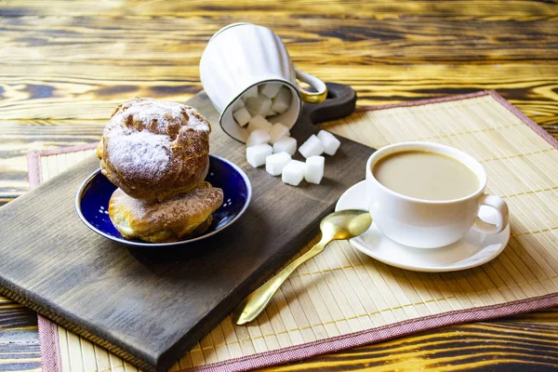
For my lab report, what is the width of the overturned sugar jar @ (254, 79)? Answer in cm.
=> roughly 10.2 cm
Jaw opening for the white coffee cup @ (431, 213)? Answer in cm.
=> roughly 8.2 cm
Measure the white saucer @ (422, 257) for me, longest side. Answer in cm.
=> roughly 13.8 cm
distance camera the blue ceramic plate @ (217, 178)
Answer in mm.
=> roughly 848 mm
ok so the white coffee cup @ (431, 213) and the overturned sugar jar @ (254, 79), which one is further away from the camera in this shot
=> the overturned sugar jar
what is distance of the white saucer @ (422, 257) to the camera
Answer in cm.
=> roughly 77.9 cm
